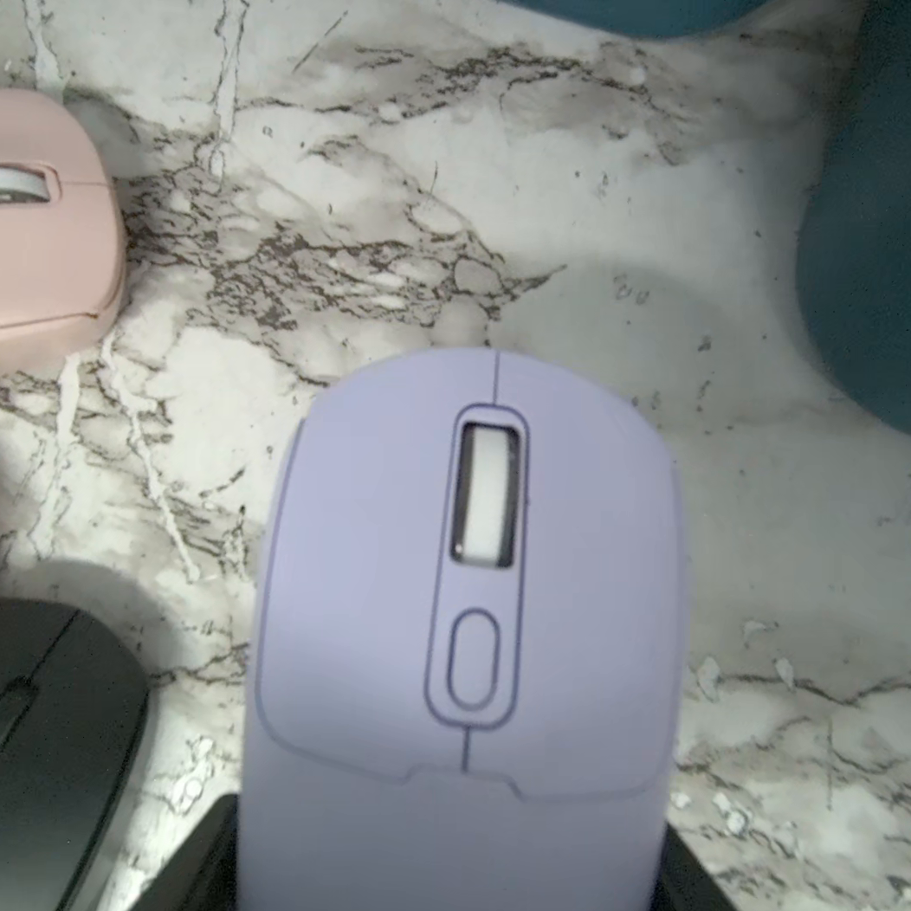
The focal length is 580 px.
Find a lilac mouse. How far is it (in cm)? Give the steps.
Pixel: (470, 643)
Opposite edges: (252, 680), (676, 725)
Size in the image = √((676 - 252)² + (725 - 680)²) = 426 px
True size ≈ 5.0 cm
Distance = focal length × true size / size in the image = 580 × 5.0 / 426 = 6.8 cm
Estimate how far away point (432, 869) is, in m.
0.065
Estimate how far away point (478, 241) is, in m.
0.154
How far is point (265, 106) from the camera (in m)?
0.158
